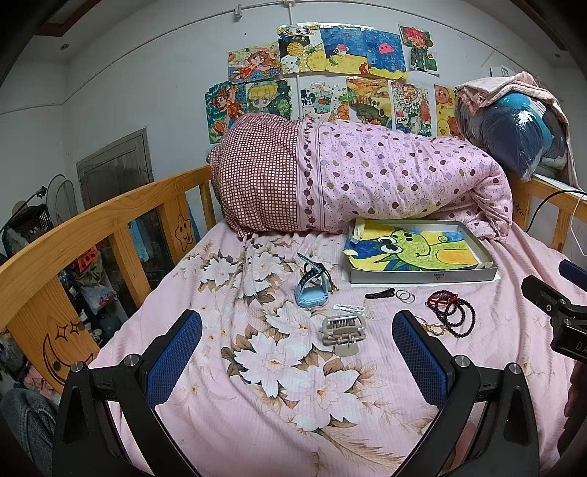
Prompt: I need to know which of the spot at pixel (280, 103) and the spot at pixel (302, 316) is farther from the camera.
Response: The spot at pixel (280, 103) is farther.

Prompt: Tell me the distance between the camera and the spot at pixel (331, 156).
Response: I'd say 57.8 cm.

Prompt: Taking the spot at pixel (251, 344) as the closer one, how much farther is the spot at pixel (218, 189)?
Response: The spot at pixel (218, 189) is 34.3 cm farther back.

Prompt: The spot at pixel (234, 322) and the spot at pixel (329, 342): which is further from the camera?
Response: The spot at pixel (234, 322) is further away.

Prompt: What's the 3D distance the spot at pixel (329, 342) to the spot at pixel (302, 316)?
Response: 7.1 cm or so.

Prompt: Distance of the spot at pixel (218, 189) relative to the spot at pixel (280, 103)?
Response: The distance is about 76.0 cm.

